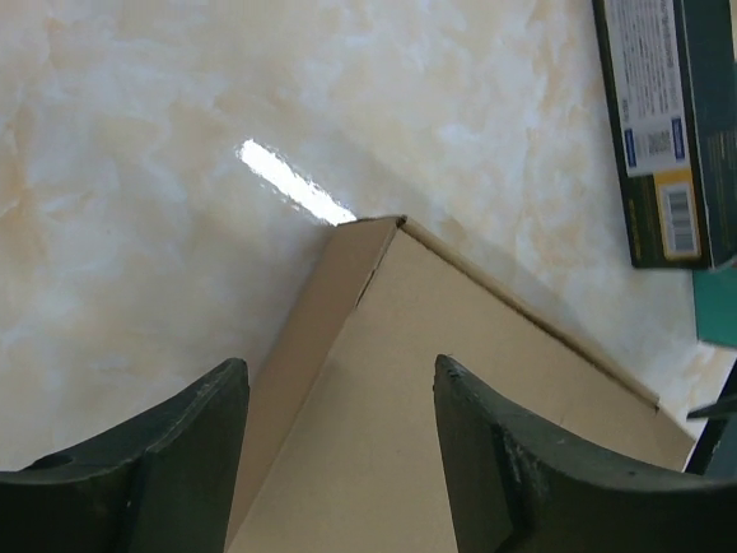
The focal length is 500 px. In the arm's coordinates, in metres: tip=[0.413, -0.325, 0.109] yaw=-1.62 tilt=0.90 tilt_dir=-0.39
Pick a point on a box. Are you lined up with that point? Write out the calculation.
Box: pixel (345, 529)
Going straight down, the gripper lands at: (268, 340)
Gap right in the image: about 0.015 m
Gap up in the image: about -0.067 m
Image right, in the arm's axes = (cos(yaw), sin(yaw)) = (cos(-1.62), sin(-1.62)) = (-0.049, -0.999)
Image up, in the arm's axes = (-sin(yaw), cos(yaw)) = (0.999, -0.049)
Move = gap right * image right + gap up * image up = 0.015 * (-0.049, -0.999) + (-0.067) * (0.999, -0.049) = (-0.068, -0.012) m
New position = tip + move = (0.413, -0.325) + (-0.068, -0.012) = (0.345, -0.337) m
Distance to move = sqrt((-0.068)^2 + (-0.012)^2) = 0.069 m
Lined up (within 0.02 m)? 0.069 >= 0.02, so no
